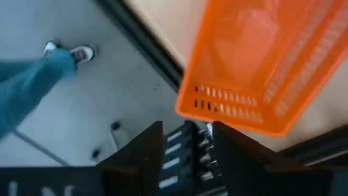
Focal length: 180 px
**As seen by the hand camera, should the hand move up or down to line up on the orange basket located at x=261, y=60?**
Up

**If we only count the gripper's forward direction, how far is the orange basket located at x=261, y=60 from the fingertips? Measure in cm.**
10.2 cm

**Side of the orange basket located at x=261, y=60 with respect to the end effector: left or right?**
Right

